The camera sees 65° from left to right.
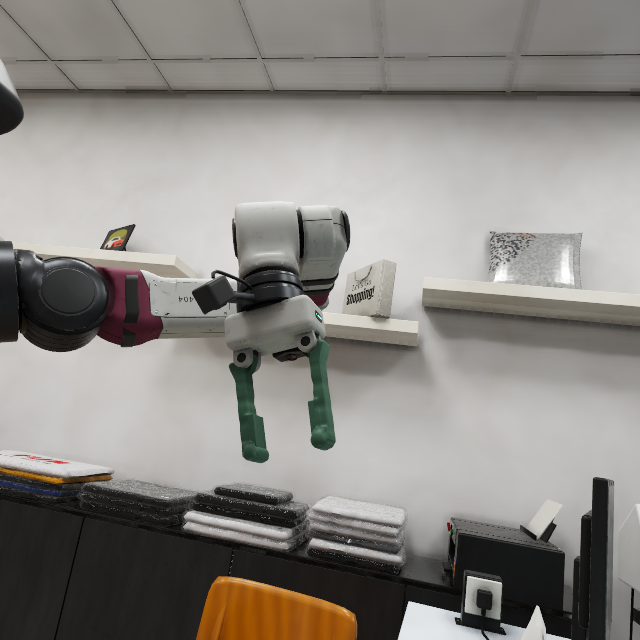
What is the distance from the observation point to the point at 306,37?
7.521 ft

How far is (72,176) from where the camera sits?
2.812 metres

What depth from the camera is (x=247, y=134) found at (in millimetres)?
2669

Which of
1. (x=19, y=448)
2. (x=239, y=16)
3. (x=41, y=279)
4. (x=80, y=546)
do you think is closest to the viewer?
(x=41, y=279)

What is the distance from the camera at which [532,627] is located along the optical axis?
1.951 ft

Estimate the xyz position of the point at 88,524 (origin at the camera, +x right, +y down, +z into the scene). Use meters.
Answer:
(-0.866, 0.765, 1.878)

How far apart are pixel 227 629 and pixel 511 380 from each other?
1.441m

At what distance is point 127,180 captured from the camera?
8.978 feet

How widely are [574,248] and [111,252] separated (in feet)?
6.695

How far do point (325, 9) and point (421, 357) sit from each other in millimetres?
1542

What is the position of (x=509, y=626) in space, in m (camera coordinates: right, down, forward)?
(0.491, 0.794, 1.300)

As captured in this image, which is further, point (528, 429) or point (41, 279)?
point (528, 429)

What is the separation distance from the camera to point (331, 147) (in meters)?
2.556

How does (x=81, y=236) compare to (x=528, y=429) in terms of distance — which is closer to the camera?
(x=528, y=429)

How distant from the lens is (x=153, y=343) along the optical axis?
8.085ft

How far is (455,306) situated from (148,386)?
4.864ft

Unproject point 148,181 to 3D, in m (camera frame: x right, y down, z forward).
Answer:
(-0.926, -0.748, 2.710)

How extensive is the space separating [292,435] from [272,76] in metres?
1.803

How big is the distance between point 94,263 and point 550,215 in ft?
7.021

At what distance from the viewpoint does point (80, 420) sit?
243.3cm

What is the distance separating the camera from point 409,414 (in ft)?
7.083

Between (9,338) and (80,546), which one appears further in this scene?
(80,546)

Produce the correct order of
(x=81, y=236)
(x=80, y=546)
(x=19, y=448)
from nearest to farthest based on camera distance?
(x=80, y=546), (x=19, y=448), (x=81, y=236)
